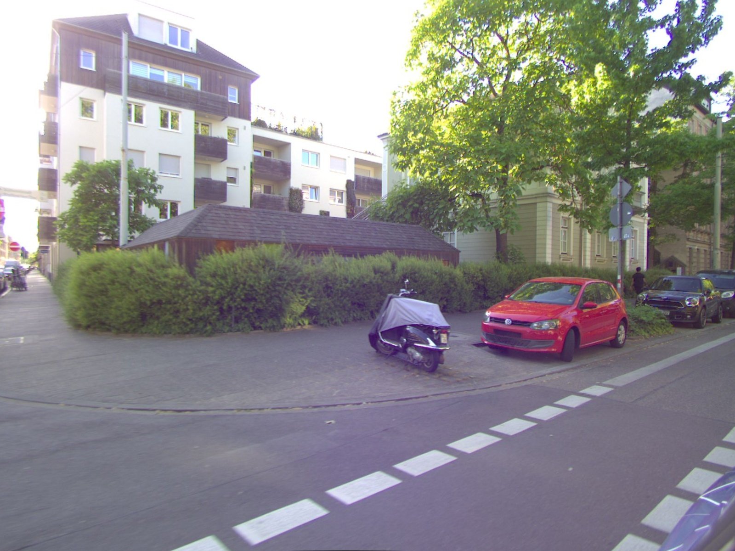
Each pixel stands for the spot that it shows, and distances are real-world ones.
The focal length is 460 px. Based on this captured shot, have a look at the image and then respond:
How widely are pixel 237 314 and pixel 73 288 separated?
12.3ft

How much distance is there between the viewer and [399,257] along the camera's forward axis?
46.5 feet

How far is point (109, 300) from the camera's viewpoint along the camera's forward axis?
9.65 meters

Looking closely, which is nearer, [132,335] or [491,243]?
[132,335]

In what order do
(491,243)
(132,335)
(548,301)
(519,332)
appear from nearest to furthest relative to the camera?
1. (519,332)
2. (548,301)
3. (132,335)
4. (491,243)

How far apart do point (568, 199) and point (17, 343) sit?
2255cm

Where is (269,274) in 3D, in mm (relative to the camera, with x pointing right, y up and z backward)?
(-2100, 12, -9633)

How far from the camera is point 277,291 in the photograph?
966 centimetres

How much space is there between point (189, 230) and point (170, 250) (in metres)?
0.58

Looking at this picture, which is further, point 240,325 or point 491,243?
point 491,243

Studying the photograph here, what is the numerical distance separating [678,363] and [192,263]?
9.60m

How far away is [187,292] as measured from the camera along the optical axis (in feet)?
30.5

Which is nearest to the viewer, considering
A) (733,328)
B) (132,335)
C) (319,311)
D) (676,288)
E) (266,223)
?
(132,335)

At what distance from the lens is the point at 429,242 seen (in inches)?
631

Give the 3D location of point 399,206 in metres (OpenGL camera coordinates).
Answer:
(1.27, 2.67, -18.28)

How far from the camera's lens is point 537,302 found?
864 cm

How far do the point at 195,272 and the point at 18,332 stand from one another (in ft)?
14.5

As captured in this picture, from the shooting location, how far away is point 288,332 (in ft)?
31.7

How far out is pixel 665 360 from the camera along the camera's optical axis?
27.1 feet

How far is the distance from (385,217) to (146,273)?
11.2m

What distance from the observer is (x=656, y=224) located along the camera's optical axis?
3522cm

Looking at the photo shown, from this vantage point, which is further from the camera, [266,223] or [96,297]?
[266,223]

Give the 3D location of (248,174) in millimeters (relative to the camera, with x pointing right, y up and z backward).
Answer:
(-8696, 7081, -32810)
